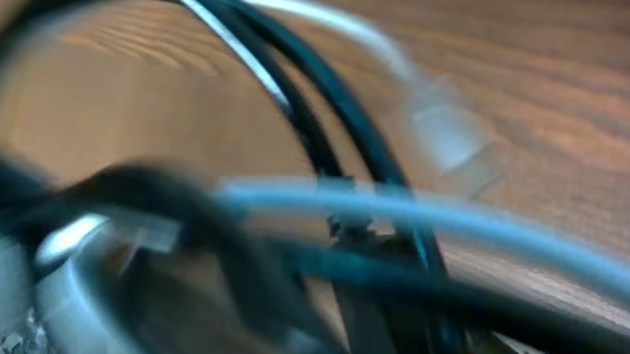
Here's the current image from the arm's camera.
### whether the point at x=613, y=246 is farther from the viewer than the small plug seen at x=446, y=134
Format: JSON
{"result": false}

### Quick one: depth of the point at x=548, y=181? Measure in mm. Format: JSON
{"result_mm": 262}

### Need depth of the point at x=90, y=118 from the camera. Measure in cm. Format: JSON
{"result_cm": 58.7}

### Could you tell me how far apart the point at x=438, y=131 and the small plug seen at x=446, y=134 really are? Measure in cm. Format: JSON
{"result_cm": 0.5}

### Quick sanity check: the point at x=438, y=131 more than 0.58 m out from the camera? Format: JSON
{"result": false}

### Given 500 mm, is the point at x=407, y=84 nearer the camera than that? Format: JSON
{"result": true}

